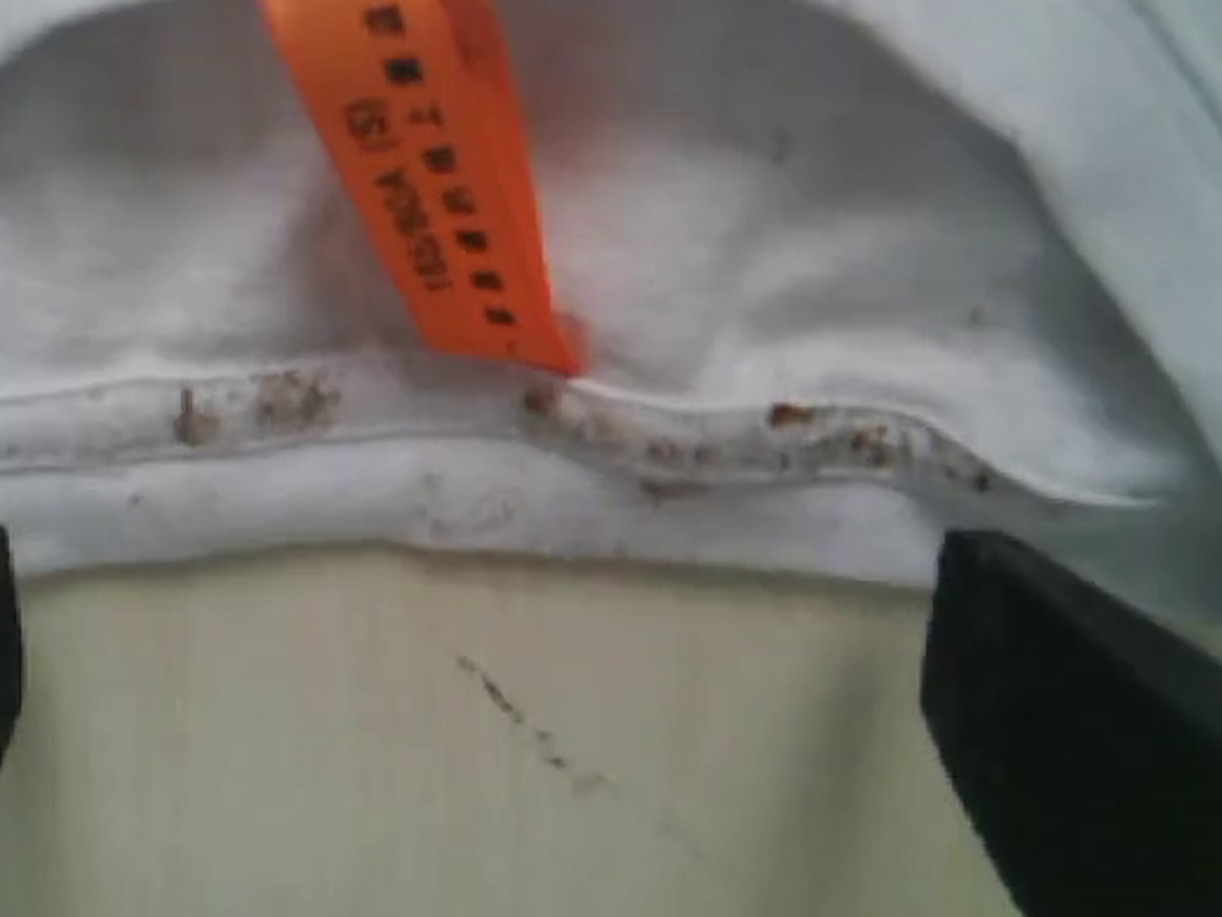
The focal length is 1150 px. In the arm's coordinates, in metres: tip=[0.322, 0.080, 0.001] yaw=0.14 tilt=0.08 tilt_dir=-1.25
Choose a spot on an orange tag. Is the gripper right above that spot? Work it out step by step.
Orange tag: pixel (428, 144)
Going straight down, the gripper lands at: (483, 525)
Offset right in the image ≈ -0.006 m
Offset up in the image ≈ 0.049 m
Image right, in the arm's axes = (cos(yaw), sin(yaw)) = (cos(0.14), sin(0.14)) = (0.990, 0.140)
Image up, in the arm's axes = (-sin(yaw), cos(yaw)) = (-0.140, 0.990)
Move = offset right * image right + offset up * image up = -0.006 * (0.990, 0.140) + 0.049 * (-0.140, 0.990) = (-0.013, 0.048) m
Target = tip + move = (0.322, 0.080) + (-0.013, 0.048) = (0.309, 0.128) m
Length of the move = sqrt((-0.013)^2 + 0.048^2) = 0.050 m
Lined up (within 0.02 m)? 0.050 >= 0.02, so no
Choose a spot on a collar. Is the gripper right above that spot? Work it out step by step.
Collar: pixel (428, 447)
Going straight down, the gripper lands at: (483, 525)
Offset right in the image ≈ -0.007 m
Offset up in the image ≈ 0.011 m
Image right, in the arm's axes = (cos(yaw), sin(yaw)) = (cos(0.14), sin(0.14)) = (0.990, 0.140)
Image up, in the arm's axes = (-sin(yaw), cos(yaw)) = (-0.140, 0.990)
Move = offset right * image right + offset up * image up = -0.007 * (0.990, 0.140) + 0.011 * (-0.140, 0.990) = (-0.008, 0.010) m
Target = tip + move = (0.322, 0.080) + (-0.008, 0.010) = (0.314, 0.090) m
Length of the move = sqrt((-0.008)^2 + 0.010^2) = 0.013 m
Lined up (within 0.02 m)? 0.013 < 0.02, so yes
